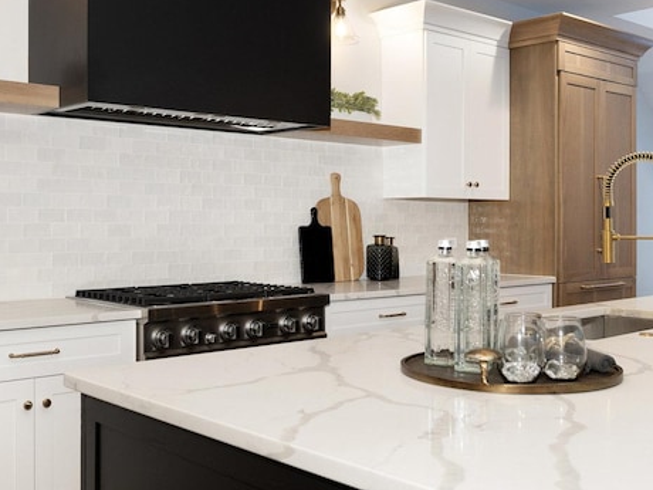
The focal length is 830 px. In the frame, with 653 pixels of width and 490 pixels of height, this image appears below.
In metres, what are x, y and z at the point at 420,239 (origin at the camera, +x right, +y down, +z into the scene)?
(0.62, -0.04, 5.48)

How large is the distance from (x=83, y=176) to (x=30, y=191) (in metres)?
0.26

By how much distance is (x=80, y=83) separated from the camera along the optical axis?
10.5 ft

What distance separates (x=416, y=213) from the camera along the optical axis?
545 cm

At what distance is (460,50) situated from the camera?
5.15 m

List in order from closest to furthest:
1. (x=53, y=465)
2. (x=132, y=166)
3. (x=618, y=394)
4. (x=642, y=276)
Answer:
1. (x=618, y=394)
2. (x=53, y=465)
3. (x=132, y=166)
4. (x=642, y=276)

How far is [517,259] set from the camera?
18.1 feet

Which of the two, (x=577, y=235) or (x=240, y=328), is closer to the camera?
(x=240, y=328)

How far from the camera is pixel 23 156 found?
355 centimetres

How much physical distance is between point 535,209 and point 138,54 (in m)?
3.01

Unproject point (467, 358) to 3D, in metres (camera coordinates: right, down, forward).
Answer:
(0.29, 0.23, 1.72)

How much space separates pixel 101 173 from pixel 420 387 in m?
2.55

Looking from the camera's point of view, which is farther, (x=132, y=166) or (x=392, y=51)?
(x=392, y=51)

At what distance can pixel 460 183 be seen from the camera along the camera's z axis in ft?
17.0

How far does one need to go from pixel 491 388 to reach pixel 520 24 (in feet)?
14.0

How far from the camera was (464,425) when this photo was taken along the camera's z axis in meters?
1.38

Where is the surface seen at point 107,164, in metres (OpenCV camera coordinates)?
(-1.03, -0.38, 3.84)

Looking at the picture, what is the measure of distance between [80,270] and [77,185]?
1.28 feet

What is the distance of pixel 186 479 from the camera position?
1546 millimetres

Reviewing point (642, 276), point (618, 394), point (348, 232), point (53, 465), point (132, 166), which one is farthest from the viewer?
point (642, 276)

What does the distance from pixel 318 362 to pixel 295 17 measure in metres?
2.39

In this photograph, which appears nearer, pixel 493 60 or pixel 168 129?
pixel 168 129

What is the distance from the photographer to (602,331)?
126 inches
